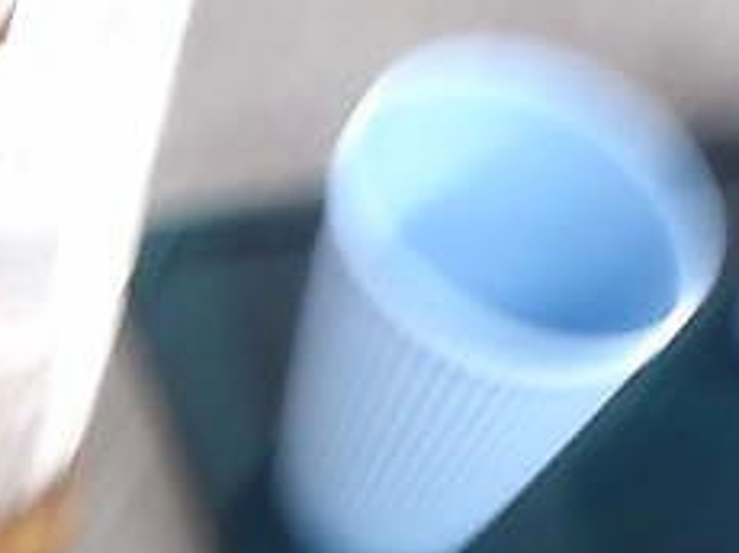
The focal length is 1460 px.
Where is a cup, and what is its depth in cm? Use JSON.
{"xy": [522, 236], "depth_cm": 35.8}
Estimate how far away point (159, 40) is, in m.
0.22
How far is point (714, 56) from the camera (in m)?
0.59
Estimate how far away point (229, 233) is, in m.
0.44
